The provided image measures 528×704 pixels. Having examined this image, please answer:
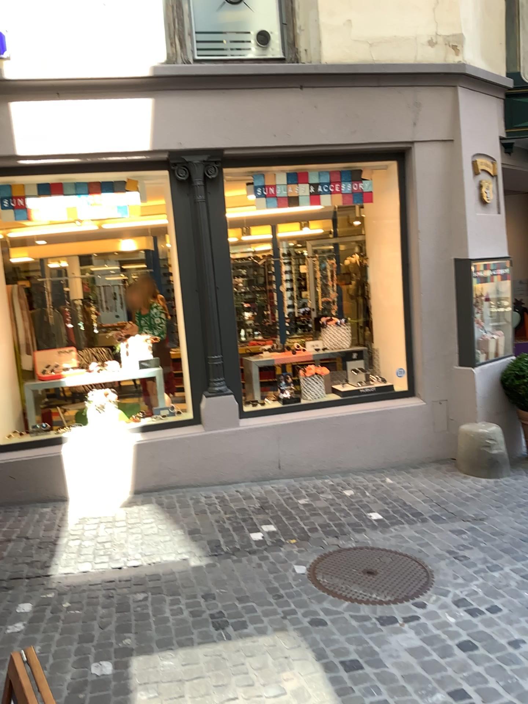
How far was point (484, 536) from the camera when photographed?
3887 millimetres

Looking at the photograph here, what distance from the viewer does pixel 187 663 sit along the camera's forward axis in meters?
2.61

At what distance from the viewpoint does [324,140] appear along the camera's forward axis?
493 centimetres

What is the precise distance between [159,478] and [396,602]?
8.06 feet

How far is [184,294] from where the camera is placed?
4.94 meters

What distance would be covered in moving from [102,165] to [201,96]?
952 mm

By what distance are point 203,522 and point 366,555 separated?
48.7 inches

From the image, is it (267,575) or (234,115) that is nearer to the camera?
(267,575)

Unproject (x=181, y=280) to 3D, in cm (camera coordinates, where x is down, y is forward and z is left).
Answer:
(-58, 493, 70)

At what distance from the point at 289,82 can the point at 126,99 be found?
1313 millimetres

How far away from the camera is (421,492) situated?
4.73 meters

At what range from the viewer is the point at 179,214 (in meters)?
4.83

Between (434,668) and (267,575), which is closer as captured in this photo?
(434,668)

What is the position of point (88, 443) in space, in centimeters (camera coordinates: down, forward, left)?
(76, 481, 145)

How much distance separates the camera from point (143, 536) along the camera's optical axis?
408cm

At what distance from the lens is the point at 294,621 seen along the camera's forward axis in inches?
115

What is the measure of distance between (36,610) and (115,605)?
1.37 ft

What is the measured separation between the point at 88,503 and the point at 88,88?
3210 millimetres

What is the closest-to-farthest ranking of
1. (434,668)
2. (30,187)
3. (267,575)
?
(434,668) < (267,575) < (30,187)

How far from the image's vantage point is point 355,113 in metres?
4.98

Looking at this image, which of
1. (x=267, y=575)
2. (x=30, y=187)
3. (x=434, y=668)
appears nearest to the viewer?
(x=434, y=668)

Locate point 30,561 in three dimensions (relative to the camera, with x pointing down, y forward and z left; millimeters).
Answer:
(1340, 3727, 1490)
